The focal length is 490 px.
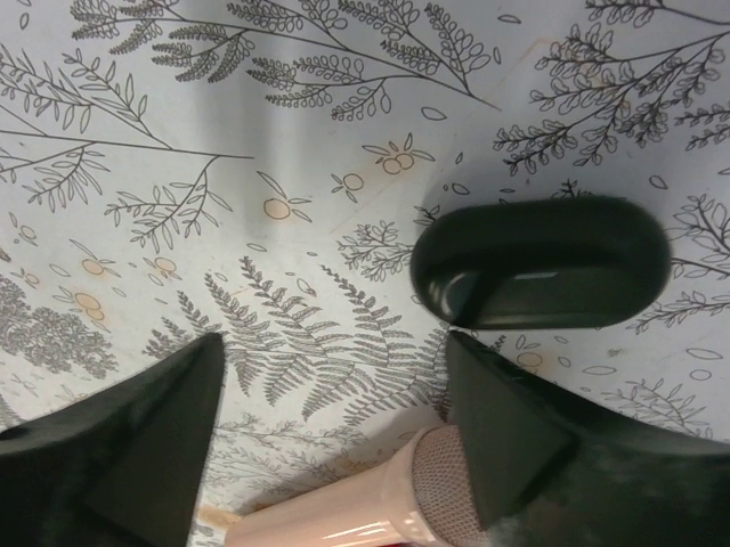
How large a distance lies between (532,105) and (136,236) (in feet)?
0.448

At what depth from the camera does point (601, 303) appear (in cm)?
13.2

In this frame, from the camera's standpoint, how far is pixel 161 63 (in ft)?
0.426

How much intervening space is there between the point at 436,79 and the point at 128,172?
0.332ft

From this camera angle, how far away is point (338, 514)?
239mm

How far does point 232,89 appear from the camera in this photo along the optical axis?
0.432 feet

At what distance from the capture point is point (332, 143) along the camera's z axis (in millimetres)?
138

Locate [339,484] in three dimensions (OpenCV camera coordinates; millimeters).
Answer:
(-13, 108, 248)

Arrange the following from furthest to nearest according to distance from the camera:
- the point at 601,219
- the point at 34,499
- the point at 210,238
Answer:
the point at 210,238, the point at 601,219, the point at 34,499

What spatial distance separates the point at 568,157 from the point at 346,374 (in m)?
0.123

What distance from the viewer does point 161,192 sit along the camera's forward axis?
15.9 centimetres

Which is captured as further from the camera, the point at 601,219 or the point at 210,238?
the point at 210,238

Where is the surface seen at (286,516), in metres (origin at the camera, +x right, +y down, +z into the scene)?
(-0.045, 0.138, 0.275)

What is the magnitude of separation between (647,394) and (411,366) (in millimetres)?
87

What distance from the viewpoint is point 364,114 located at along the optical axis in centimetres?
13.1

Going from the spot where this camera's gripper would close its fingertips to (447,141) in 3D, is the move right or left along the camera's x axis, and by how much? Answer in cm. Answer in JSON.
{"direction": "right", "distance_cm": 3.1}

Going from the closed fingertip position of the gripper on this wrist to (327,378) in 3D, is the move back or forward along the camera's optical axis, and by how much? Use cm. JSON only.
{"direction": "forward", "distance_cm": 6.3}

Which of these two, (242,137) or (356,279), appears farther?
(356,279)

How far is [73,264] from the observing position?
0.190 metres

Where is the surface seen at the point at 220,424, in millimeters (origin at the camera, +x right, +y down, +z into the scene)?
(-76, 80, 255)

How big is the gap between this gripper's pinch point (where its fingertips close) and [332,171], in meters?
0.050

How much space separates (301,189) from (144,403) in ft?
0.273

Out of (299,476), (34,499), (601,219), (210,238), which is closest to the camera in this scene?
(34,499)

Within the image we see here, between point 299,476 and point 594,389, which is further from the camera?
point 299,476

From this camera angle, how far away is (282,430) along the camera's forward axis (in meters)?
0.248

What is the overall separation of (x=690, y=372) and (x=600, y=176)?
89 millimetres

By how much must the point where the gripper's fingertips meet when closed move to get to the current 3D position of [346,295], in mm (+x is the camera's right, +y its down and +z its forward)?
(2, -12, 28)
